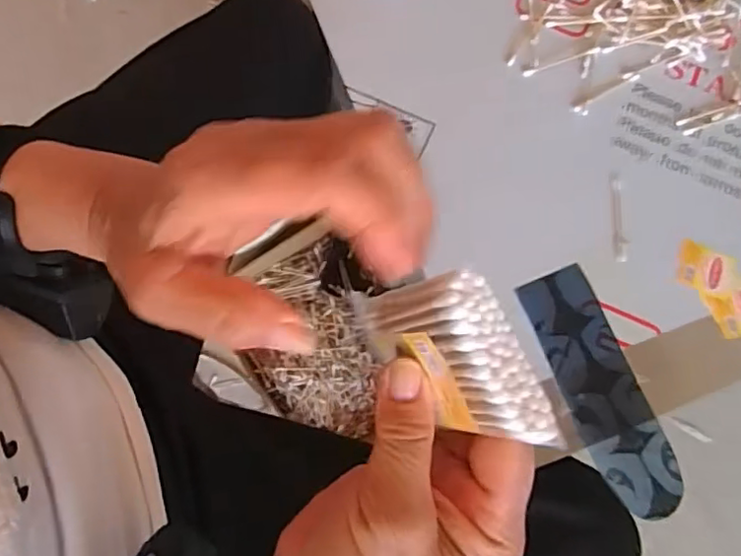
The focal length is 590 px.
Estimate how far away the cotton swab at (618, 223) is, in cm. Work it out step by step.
Endpoints: (616, 173), (621, 262)
Real size ≈ 7.6 cm
Size in pixels = sqrt((621 - 616)^2 + (262 - 173)^2) = 89 px
Depth = focal length * real size / size in pixels = 590 * 7.6 / 89 = 50.4 cm
